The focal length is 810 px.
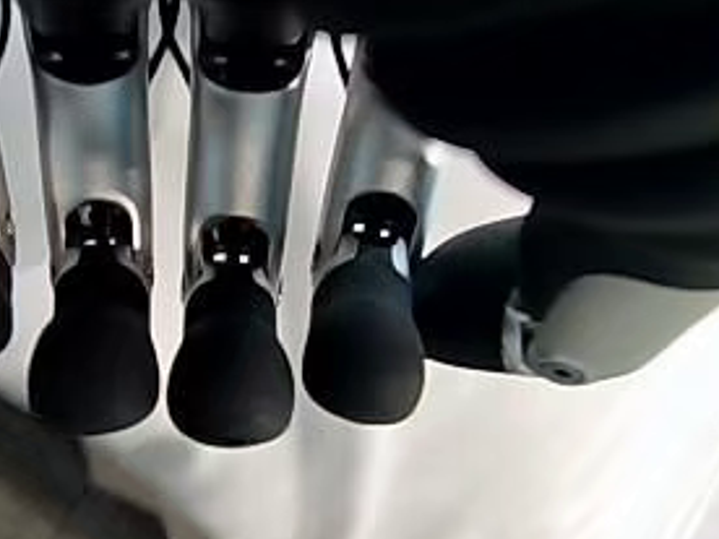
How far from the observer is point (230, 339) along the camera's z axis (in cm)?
11.7

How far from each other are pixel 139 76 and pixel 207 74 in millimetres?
11

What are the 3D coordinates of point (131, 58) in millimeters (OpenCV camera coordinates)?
(-32, -30, 119)

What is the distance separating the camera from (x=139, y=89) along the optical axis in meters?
0.122

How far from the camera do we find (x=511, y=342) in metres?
0.120

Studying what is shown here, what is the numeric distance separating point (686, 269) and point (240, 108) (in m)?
0.061

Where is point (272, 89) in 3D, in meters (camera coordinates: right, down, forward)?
(-0.012, -0.024, 0.118)

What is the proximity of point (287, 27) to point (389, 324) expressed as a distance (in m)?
0.042

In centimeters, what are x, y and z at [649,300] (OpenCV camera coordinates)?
(3.3, 0.4, 10.1)

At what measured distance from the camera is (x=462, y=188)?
0.286 m

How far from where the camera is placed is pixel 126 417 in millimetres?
114

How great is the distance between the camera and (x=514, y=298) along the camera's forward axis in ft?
0.382

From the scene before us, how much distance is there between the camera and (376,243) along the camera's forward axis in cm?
12.7

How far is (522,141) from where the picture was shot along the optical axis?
0.076 m

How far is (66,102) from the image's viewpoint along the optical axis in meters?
0.117
